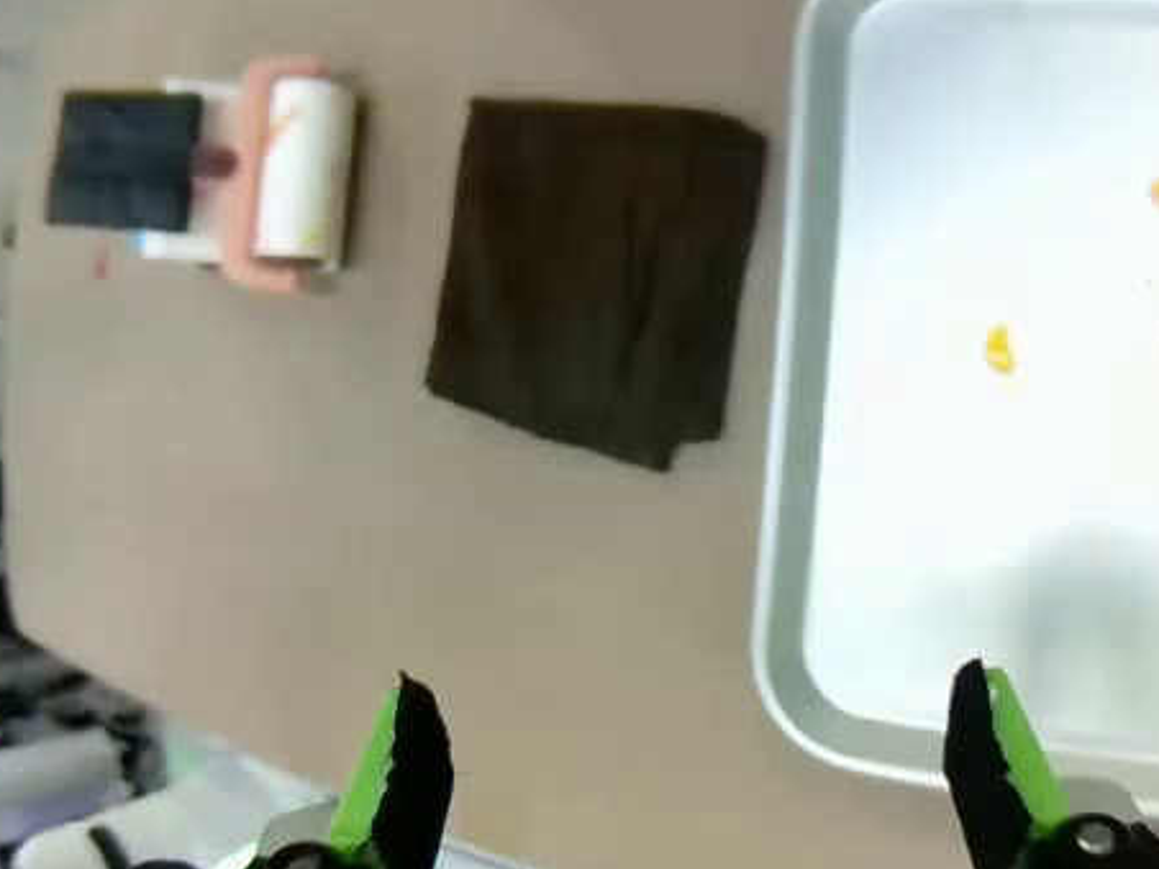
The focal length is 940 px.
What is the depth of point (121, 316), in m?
0.639
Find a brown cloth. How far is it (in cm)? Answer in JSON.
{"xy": [603, 221], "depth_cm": 44.4}
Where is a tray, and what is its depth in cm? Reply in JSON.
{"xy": [1124, 388], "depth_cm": 34.9}
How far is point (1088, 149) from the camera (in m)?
0.353
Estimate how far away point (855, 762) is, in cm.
36.4
